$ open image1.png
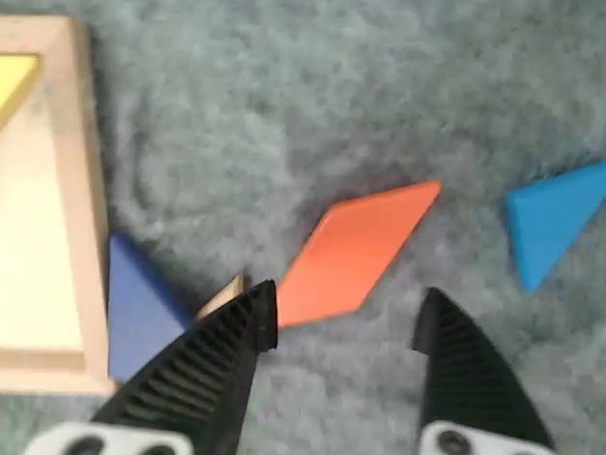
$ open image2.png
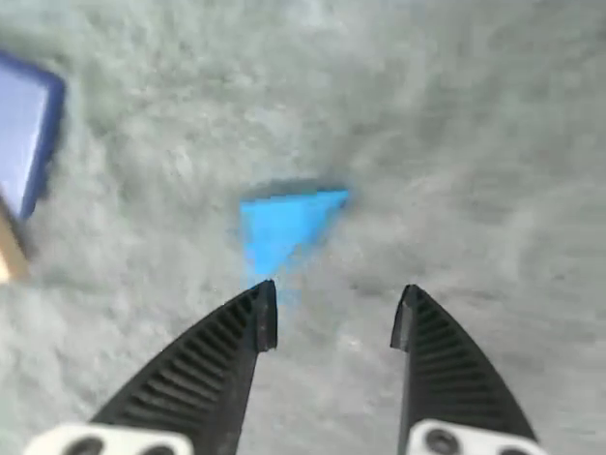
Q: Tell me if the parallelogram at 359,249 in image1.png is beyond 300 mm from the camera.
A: Nope.
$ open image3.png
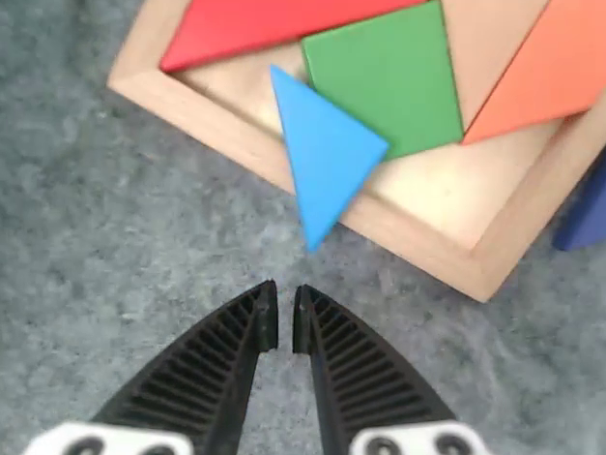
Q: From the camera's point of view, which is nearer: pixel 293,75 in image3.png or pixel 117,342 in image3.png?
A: Pixel 293,75 in image3.png.
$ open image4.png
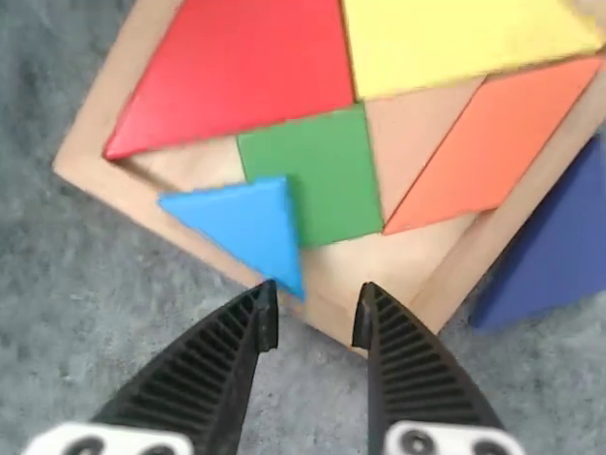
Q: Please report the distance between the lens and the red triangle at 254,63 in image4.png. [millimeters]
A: Approximately 115 mm.
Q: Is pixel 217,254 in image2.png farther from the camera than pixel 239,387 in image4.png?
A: Yep.
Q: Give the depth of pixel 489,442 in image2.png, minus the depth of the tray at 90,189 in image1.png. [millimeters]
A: -60 mm.
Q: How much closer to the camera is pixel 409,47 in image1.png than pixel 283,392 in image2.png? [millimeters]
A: 54 mm.
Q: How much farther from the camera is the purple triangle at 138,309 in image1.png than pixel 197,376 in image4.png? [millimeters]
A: 56 mm.
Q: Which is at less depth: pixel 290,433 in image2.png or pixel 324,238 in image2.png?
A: Pixel 324,238 in image2.png.
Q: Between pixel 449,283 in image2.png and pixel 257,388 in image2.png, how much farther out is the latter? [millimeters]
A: Approximately 27 mm.
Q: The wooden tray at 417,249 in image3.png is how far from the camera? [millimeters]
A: Approximately 127 mm.
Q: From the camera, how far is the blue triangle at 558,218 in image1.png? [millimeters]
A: Approximately 138 mm.
